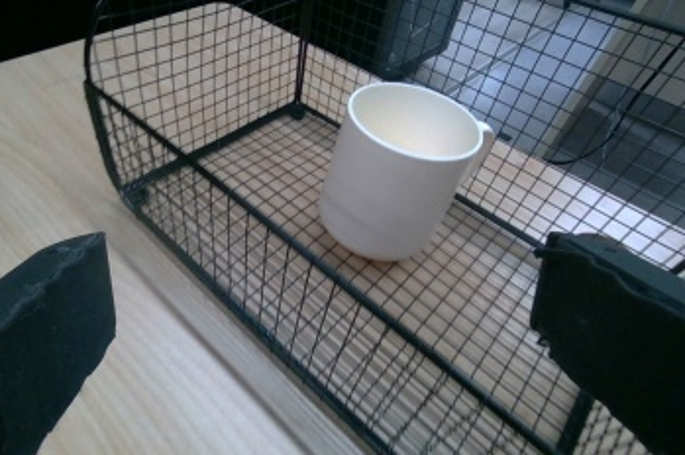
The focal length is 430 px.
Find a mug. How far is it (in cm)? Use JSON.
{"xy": [395, 169], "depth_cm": 23.4}
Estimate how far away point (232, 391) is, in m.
0.235
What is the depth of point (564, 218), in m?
0.346
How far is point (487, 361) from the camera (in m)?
0.255
